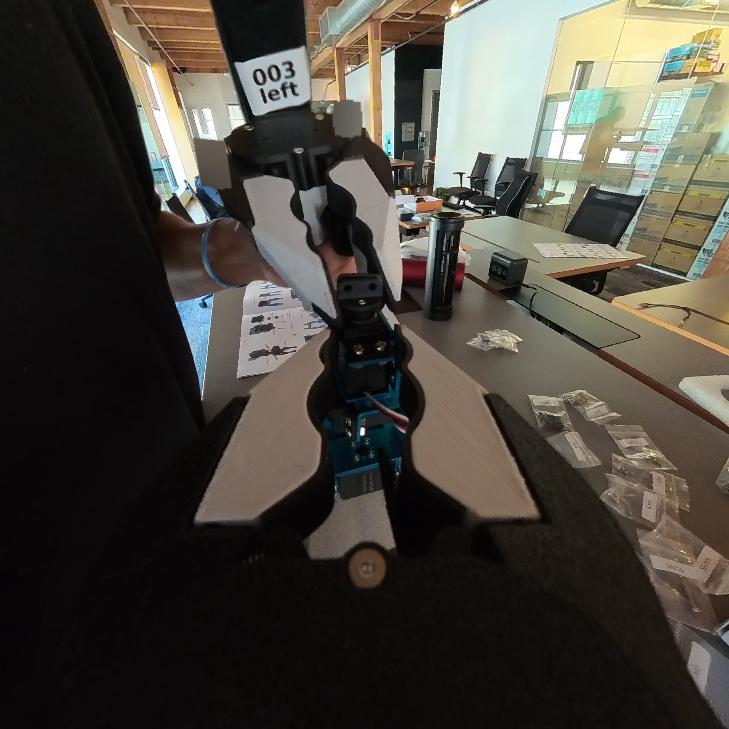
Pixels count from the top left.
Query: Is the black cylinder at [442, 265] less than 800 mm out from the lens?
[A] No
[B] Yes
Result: [B]
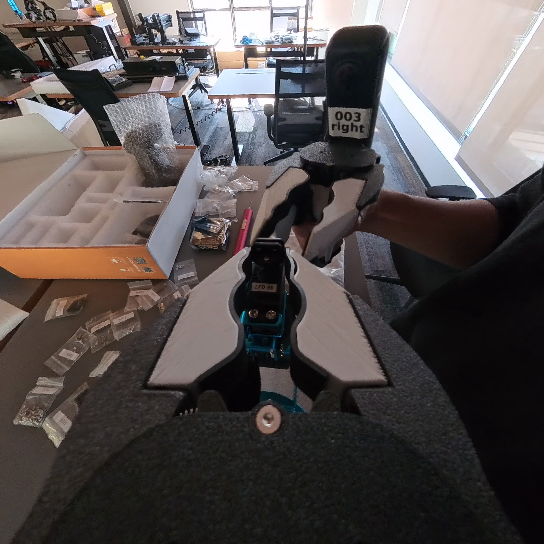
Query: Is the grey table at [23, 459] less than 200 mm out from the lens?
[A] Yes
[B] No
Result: [B]
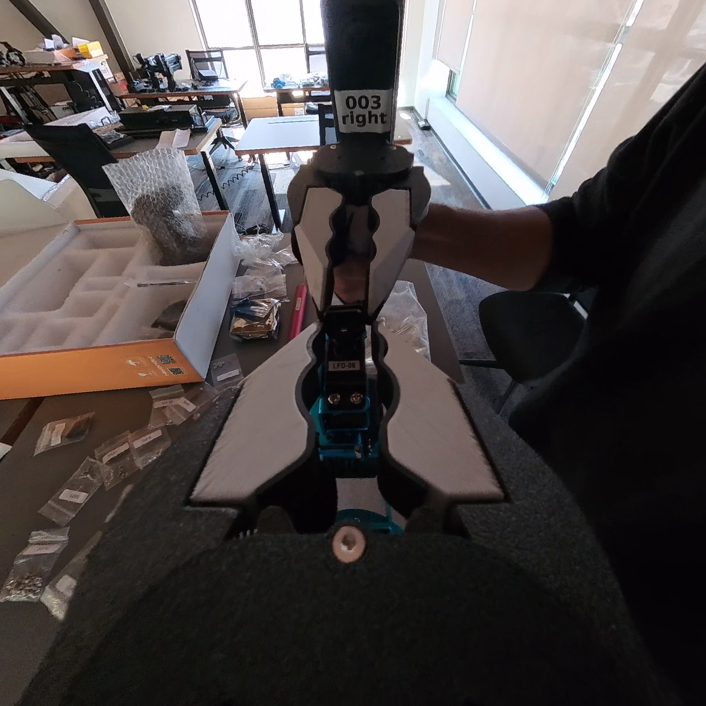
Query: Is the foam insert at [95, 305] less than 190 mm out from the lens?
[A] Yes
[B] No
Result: [B]
